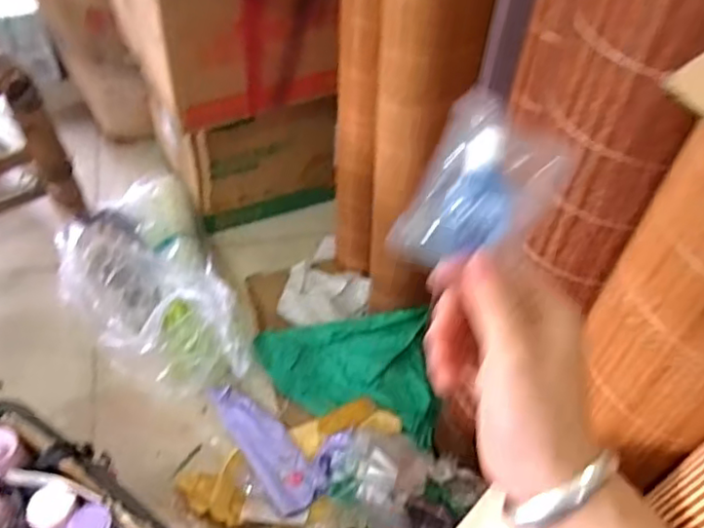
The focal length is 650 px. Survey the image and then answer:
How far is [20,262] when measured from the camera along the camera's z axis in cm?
117.8

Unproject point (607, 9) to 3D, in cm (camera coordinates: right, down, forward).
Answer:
(17.4, -17.4, 44.2)

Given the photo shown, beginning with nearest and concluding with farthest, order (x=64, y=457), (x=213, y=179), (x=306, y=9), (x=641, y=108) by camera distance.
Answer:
(x=641, y=108)
(x=64, y=457)
(x=306, y=9)
(x=213, y=179)

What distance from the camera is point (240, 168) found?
3.649ft

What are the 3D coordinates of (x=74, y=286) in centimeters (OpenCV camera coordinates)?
(-42.4, 3.5, 99.1)

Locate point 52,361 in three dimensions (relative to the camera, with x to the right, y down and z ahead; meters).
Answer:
(-0.490, 0.160, 1.060)

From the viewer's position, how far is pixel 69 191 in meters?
1.089

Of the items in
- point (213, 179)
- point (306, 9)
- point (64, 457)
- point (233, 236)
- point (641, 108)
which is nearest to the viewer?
point (641, 108)

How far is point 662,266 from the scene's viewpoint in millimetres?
451

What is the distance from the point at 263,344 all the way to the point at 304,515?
280 mm

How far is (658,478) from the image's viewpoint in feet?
1.826

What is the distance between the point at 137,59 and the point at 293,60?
253 millimetres

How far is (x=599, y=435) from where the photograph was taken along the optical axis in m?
0.556

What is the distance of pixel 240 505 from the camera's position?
0.891m

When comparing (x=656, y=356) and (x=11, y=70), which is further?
(x=11, y=70)

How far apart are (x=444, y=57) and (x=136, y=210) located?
62.5 cm

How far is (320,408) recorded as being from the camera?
99.6 cm

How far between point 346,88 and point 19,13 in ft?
3.205

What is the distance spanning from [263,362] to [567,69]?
68.9cm

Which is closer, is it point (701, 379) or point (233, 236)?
point (701, 379)

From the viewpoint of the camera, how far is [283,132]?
3.551 feet

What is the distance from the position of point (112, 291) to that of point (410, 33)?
1.798 ft

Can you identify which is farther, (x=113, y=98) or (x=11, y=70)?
(x=113, y=98)
